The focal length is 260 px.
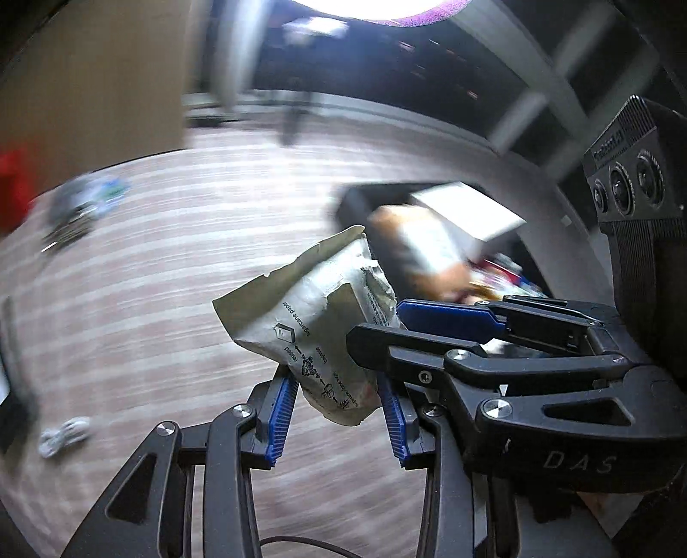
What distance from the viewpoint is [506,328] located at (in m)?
0.10

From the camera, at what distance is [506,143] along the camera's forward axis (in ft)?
2.17

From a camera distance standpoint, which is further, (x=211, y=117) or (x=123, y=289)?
(x=211, y=117)

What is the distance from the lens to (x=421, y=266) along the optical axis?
22.8 centimetres

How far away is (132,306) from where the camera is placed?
0.574 feet

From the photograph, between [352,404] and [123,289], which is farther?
[123,289]

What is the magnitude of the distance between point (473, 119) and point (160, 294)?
2.812 feet

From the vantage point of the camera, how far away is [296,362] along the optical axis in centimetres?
9.9

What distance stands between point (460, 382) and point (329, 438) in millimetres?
159

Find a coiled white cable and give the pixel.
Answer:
(65, 434)

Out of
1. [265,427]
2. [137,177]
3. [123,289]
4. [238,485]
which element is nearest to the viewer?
[238,485]

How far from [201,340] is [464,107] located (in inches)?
31.43

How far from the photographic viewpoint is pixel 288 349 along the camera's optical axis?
98 millimetres

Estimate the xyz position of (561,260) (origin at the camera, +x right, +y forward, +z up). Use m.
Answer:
(0.615, 0.537, 0.084)

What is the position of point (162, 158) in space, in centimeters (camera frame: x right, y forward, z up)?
(-22.4, 25.0, 16.8)

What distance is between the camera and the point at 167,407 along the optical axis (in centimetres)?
15.4

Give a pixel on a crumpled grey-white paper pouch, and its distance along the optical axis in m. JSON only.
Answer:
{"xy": [318, 318], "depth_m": 0.102}

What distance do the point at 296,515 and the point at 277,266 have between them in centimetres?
21.8

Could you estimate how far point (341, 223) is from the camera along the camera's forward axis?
286 millimetres
